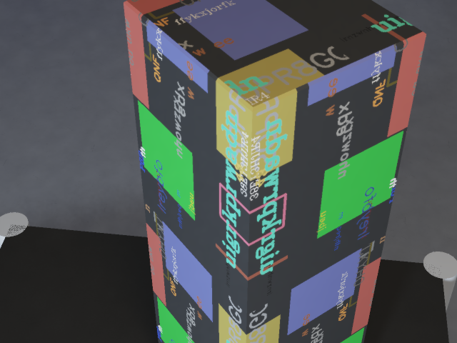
**Question:** If I'm looking through this camera, how far away is the spot at pixel (352, 181), in cm? Tell me briefly.
**Answer:** The spot at pixel (352, 181) sits about 25.9 centimeters away.

**Question:** If I'm looking through this camera, how far away is the spot at pixel (399, 205), in cm? Tell me briefly.
**Answer:** The spot at pixel (399, 205) sits about 199.1 centimeters away.

**Question:** If I'm looking through this camera, how far away is the spot at pixel (318, 279), in cm? Tell me briefly.
**Answer:** The spot at pixel (318, 279) sits about 28.5 centimeters away.

**Question:** If I'm looking through this camera, how far away is the spot at pixel (395, 22), in cm? Tell me briefly.
**Answer:** The spot at pixel (395, 22) sits about 23.9 centimeters away.

**Question:** If I'm looking through this camera, how far away is the spot at pixel (183, 13), in cm? Tell me briefly.
**Answer:** The spot at pixel (183, 13) sits about 24.3 centimeters away.

**Question:** If I'm looking through this camera, how far away is the spot at pixel (336, 313), in cm? Tell me briefly.
**Answer:** The spot at pixel (336, 313) sits about 31.1 centimeters away.

